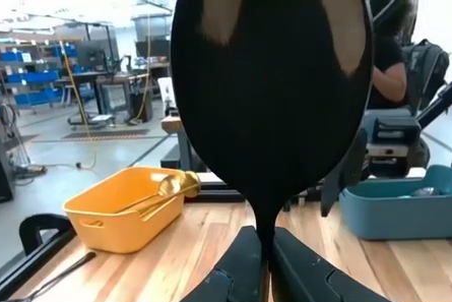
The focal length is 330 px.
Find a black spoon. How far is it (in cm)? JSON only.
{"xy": [267, 92], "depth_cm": 9.0}
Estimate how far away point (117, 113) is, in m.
5.51
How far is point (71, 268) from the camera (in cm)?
50.4
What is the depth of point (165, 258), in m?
0.52
